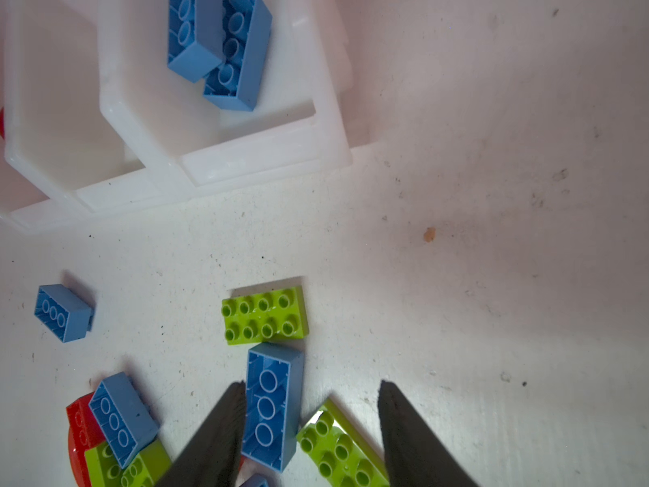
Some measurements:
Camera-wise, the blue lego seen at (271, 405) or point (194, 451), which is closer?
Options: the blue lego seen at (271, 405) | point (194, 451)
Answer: point (194, 451)
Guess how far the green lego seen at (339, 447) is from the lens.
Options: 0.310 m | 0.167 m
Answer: 0.167 m
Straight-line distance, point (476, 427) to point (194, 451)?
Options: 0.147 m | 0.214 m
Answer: 0.147 m
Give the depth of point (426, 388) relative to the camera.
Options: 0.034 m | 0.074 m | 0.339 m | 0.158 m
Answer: 0.158 m
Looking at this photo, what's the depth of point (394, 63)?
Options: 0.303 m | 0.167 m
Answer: 0.167 m
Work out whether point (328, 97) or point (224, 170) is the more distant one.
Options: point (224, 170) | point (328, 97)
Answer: point (224, 170)
